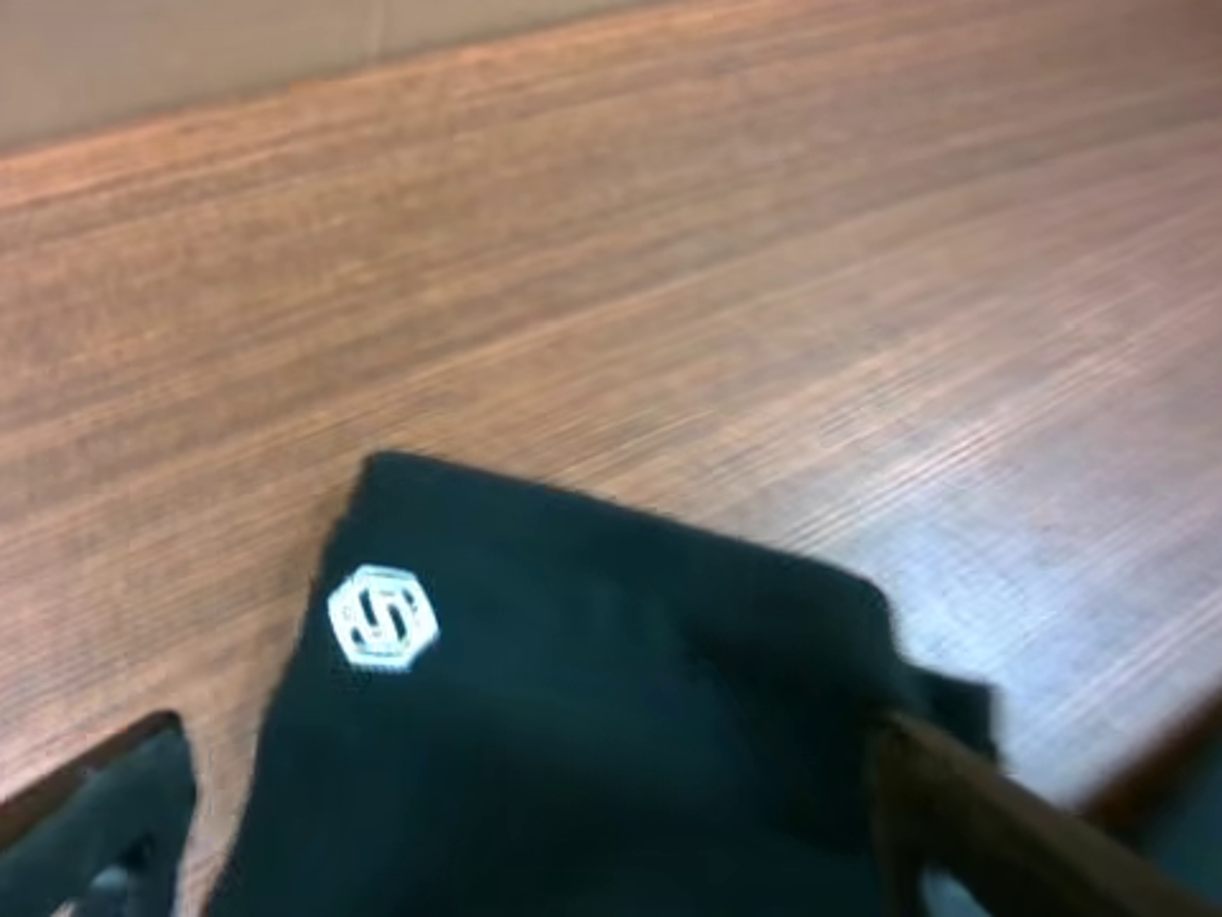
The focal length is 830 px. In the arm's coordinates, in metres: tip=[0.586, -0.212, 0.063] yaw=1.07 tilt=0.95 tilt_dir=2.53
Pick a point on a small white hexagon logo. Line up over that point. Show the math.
Small white hexagon logo: pixel (388, 620)
Where the gripper would land: (479, 803)
Offset right in the picture ≈ -0.018 m
Offset up in the picture ≈ 0.031 m
Picture right, in the arm's axes = (cos(yaw), sin(yaw)) = (cos(1.07), sin(1.07)) = (0.480, 0.877)
Picture up, in the arm's axes = (-sin(yaw), cos(yaw)) = (-0.877, 0.480)
Move = offset right × picture right + offset up × picture up = -0.018 × (0.480, 0.877) + 0.031 × (-0.877, 0.480) = (-0.036, -0.001) m
New position = tip + move = (0.586, -0.212) + (-0.036, -0.001) = (0.550, -0.213) m
Distance to move = √((-0.036)² + (-0.001)²) = 0.036 m
Lined up to begin with (within 0.02 m)? 0.036 ≥ 0.02, so no
